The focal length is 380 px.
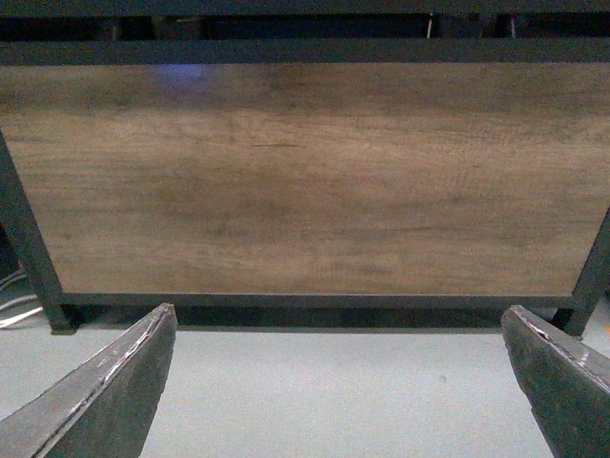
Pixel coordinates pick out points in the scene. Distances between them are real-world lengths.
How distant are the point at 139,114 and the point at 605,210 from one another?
0.720 m

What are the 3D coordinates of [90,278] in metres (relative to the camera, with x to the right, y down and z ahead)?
(-0.389, 0.081, 0.682)

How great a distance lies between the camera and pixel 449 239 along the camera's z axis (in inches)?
24.70

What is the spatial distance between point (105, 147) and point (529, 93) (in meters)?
0.598

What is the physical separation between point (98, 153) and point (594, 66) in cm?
68.6

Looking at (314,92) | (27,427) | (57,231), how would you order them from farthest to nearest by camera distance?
1. (57,231)
2. (314,92)
3. (27,427)

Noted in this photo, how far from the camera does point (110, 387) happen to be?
72 millimetres

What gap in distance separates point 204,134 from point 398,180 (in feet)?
0.962

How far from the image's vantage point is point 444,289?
0.686 m

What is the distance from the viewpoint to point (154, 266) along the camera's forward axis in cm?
66.4

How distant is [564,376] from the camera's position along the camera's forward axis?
0.078m

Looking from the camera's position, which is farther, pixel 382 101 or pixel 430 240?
pixel 430 240

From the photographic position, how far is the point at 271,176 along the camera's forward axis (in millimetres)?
573

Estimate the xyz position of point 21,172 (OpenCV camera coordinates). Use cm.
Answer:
(-43.3, -9.3, 57.4)

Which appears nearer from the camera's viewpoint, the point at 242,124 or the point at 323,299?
the point at 242,124

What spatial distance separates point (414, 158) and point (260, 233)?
26.7 cm

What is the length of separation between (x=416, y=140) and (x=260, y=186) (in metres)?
0.237

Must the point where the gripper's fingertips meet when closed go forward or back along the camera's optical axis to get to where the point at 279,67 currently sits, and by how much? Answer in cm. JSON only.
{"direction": "forward", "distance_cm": 38.9}

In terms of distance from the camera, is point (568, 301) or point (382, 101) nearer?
point (382, 101)

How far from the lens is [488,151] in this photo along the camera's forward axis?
0.546m

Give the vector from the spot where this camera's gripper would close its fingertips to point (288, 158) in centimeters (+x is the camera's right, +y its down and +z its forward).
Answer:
(-3.2, -13.1, 45.7)

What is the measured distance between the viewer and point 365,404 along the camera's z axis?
64.6 cm

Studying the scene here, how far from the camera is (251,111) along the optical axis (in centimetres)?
52.1

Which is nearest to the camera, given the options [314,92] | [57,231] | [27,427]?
[27,427]

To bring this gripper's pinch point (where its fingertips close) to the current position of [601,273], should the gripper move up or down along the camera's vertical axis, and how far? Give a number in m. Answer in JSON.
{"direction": "down", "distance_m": 0.047}

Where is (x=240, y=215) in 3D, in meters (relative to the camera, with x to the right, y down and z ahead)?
(-0.103, -0.029, 0.608)

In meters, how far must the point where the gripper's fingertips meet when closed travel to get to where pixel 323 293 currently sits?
0.604
